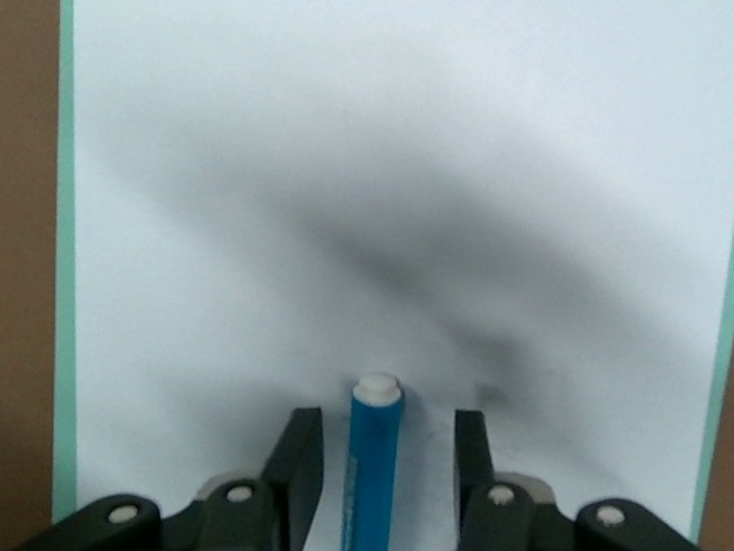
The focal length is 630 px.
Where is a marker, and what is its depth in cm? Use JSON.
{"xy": [373, 478], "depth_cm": 19.7}
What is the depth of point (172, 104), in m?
0.197
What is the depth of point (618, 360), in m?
0.202
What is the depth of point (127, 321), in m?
0.207
